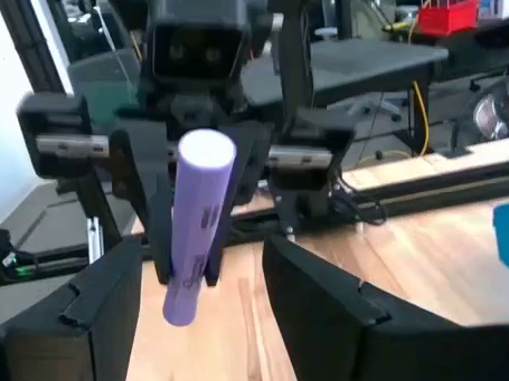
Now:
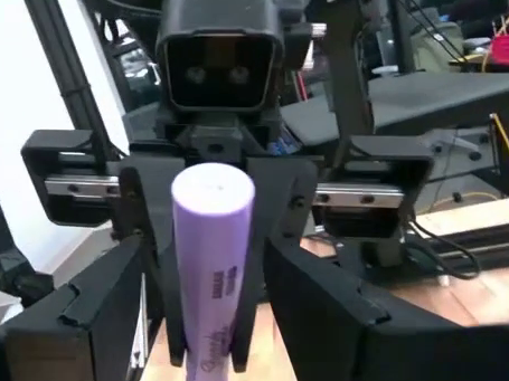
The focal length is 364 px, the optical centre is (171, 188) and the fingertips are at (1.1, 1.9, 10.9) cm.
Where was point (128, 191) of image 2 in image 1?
[116, 150]
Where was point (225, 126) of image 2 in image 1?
[199, 98]
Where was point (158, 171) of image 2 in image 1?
[144, 133]
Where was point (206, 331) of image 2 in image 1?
[191, 254]
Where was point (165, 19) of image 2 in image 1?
[153, 4]
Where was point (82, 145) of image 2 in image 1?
[73, 109]
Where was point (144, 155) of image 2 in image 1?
[131, 119]
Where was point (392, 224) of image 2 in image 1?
[323, 179]
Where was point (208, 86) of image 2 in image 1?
[185, 62]
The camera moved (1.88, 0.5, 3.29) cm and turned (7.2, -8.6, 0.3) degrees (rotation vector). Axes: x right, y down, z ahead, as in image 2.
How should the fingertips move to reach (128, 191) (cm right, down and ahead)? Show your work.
Match in image 1: (116, 150)
Lens distortion: small
Corrected for the turn = (116, 150) rotated by (-7.2, 8.6, -0.3) degrees = (171, 196)
Disparity in x = 171 - 128 = 43 px
Pixels from centre = 171 - 171 = 0 px
Depth = (focal length × move right - pixels from centre × move ahead) / disparity = (364 × 1.88 - 0 × 3.29) / 43 = (684.32 - 0) / 43 = 684.32 / 43 = 15.9 cm
Right of the camera = (x - centre x) × depth / focal length = (128 - 171) × 15.9 / 364 = -1.9 cm
Down from the camera = (y - centre y) × depth / focal length = (191 - 188) × 15.9 / 364 = 0.1 cm
From the fingertips = (right, down, depth) - fingertips = (-1.9, 0.1, 15.9) - (1.1, 1.9, 10.9) = (-3.0, -1.8, 5.0) cm
Between the fingers? no
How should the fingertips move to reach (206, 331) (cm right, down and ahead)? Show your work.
Match in image 1: (191, 254)
Lens distortion: small
Corrected for the turn = (191, 254) rotated by (-7.2, 8.6, -0.3) degrees = (249, 304)
Disparity in x = 249 - 206 = 43 px
Pixels from centre = 249 - 171 = 78 px
Depth = (focal length × move right - pixels from centre × move ahead) / disparity = (364 × 1.88 - 78 × 3.29) / 43 = (684.32 - 256.62) / 43 = 427.7 / 43 = 9.9 cm
Right of the camera = (x - centre x) × depth / focal length = (206 - 171) × 9.9 / 364 = 1.0 cm
Down from the camera = (y - centre y) × depth / focal length = (331 - 188) × 9.9 / 364 = 3.9 cm
From the fingertips = (right, down, depth) - fingertips = (1.0, 3.9, 9.9) - (1.1, 1.9, 10.9) = (-0.1, 2.0, -1.0) cm
Between the fingers? maybe
